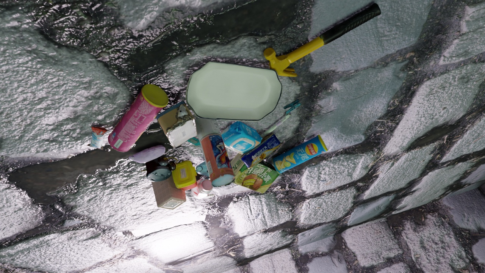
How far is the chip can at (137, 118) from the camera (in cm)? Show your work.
Edge pixels: (161, 88), (111, 147)
Actual size across the line of sight ≈ 20.1 cm
Apparent size = √((161 − 111)² + (147 − 88)²) = 77 px
Focal length ≈ 350 px
Depth = focal length × actual size / apparent size = 350 × 20.1 / 77 = 91.4 cm
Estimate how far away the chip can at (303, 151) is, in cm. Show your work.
Edge pixels: (274, 167), (323, 142)
Actual size across the line of sight ≈ 21.8 cm
Apparent size = √((323 − 274)² + (167 − 142)²) = 55 px
Depth = focal length × actual size / apparent size = 350 × 21.8 / 55 = 138.7 cm
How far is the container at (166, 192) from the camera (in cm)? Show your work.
Edge pixels: (163, 180), (174, 208)
Actual size across the line of sight ≈ 11.0 cm
Apparent size = √((174 − 163)² + (208 − 180)²) = 30 px
Depth = focal length × actual size / apparent size = 350 × 11.0 / 30 = 128.3 cm
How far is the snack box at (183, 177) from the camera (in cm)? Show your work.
Edge pixels: (184, 160), (184, 190)
Actual size across the line of sight ≈ 10.6 cm
Apparent size = 190 − 160 = 30 px
Depth = focal length × actual size / apparent size = 350 × 10.6 / 30 = 123.7 cm
